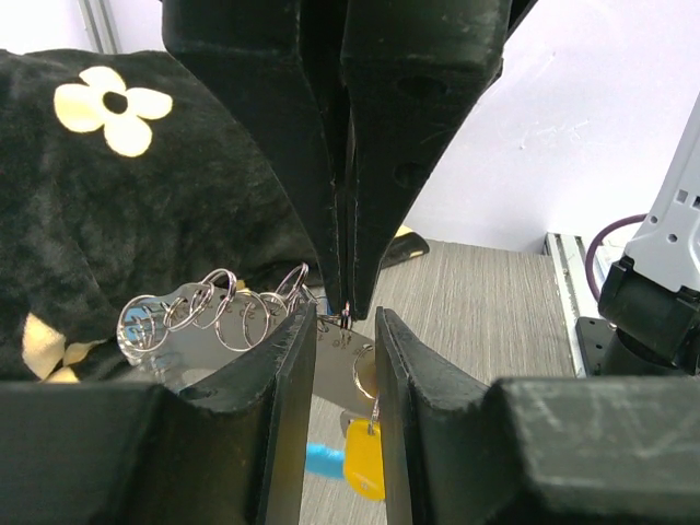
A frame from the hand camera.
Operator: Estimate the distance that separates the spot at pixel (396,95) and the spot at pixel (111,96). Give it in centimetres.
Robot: about 42.9 centimetres
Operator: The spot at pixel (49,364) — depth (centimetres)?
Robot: about 38.2 centimetres
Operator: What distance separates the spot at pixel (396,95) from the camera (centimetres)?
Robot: about 7.0 centimetres
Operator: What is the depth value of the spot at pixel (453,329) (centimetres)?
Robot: about 48.8 centimetres
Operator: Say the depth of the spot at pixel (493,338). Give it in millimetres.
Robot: about 475 millimetres
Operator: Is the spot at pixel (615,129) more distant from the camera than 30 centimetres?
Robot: yes
